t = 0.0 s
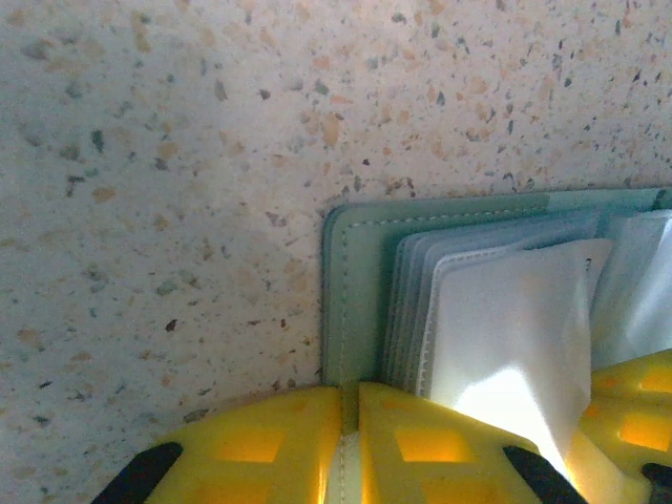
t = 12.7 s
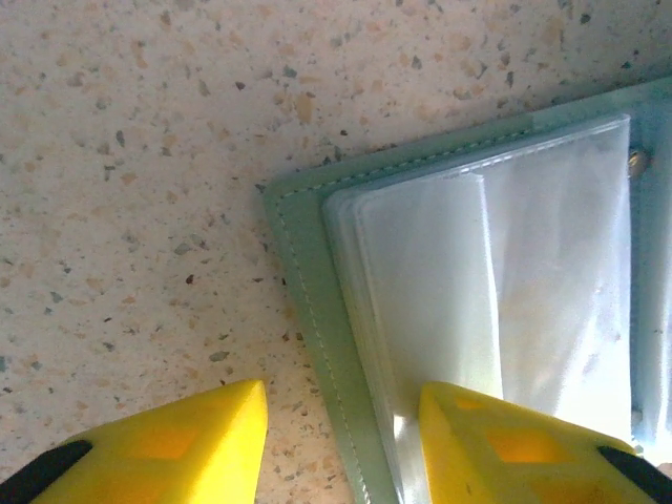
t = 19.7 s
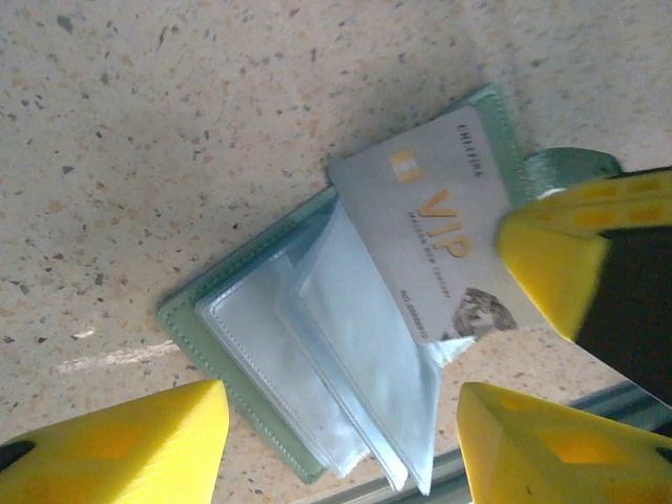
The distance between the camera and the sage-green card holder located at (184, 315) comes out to 14 cm.
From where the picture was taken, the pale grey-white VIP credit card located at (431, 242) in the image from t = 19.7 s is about 15 cm away.
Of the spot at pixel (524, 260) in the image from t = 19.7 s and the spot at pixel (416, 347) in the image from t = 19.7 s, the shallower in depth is the spot at pixel (524, 260) in the image from t = 19.7 s.
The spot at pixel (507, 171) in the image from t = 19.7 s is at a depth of 14 cm.
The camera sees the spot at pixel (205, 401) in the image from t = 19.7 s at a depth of 8 cm.
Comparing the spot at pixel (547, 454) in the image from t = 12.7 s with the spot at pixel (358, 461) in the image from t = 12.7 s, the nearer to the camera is the spot at pixel (547, 454) in the image from t = 12.7 s.
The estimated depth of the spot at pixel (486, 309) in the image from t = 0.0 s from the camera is 9 cm.
